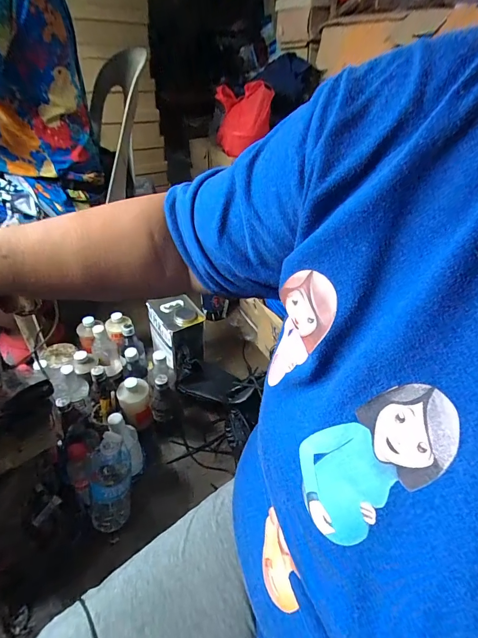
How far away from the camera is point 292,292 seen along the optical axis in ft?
0.69

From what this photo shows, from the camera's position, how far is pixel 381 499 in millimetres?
168

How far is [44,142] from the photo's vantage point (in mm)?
753

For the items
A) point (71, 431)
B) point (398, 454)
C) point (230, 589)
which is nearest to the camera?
point (398, 454)

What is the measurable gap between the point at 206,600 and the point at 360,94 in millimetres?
385

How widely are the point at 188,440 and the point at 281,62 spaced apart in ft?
3.53

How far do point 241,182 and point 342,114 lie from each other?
84 millimetres

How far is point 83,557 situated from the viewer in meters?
0.68

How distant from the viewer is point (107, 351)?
975mm

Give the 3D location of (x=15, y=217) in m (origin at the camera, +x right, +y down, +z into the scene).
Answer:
(-0.493, -0.224, 0.772)

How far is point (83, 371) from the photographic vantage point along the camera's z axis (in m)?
0.88

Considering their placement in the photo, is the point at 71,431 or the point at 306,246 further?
the point at 71,431

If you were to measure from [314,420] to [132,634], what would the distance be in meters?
0.24

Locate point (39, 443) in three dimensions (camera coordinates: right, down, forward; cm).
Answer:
(-29.8, 18.5, 52.3)

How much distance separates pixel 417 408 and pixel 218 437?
784mm

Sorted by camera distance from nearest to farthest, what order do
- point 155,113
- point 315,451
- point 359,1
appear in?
point 315,451
point 359,1
point 155,113

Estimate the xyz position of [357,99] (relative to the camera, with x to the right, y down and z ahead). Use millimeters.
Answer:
(62, -114, 183)

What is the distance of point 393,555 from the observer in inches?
6.25

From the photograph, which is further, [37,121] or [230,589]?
[37,121]

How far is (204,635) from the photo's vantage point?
0.926 feet

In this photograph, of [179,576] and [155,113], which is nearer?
[179,576]

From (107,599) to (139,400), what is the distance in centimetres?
52.6

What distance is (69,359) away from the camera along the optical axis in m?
0.97
